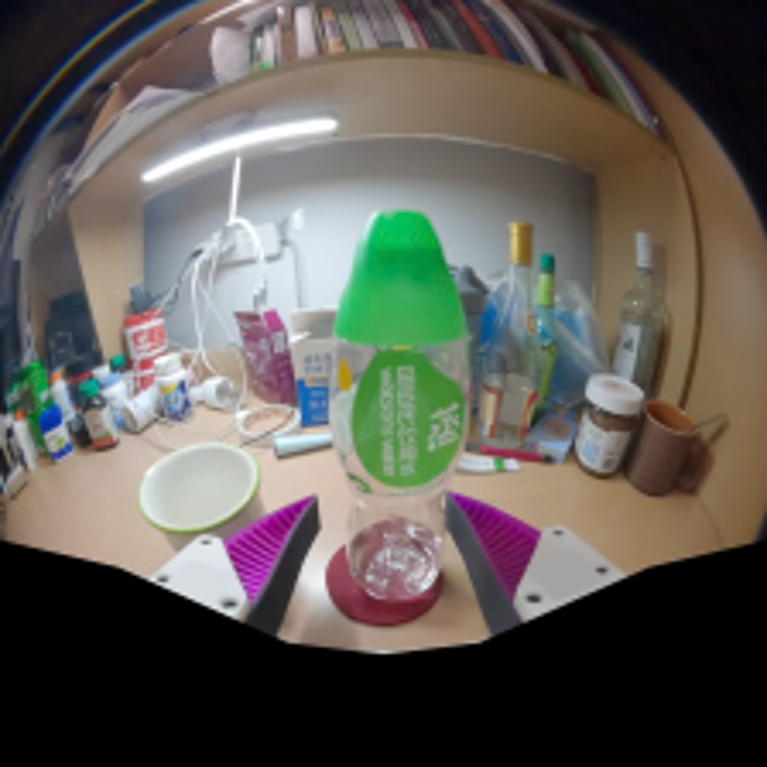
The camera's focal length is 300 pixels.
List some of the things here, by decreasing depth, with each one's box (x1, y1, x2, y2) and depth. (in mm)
glass bottle with gold cap: [479, 223, 538, 449]; 334 mm
brown jar with white lid: [575, 373, 644, 479]; 258 mm
white bowl: [140, 442, 260, 534]; 204 mm
red round coaster: [325, 548, 442, 627]; 181 mm
green capped plastic bottle: [329, 212, 469, 599]; 111 mm

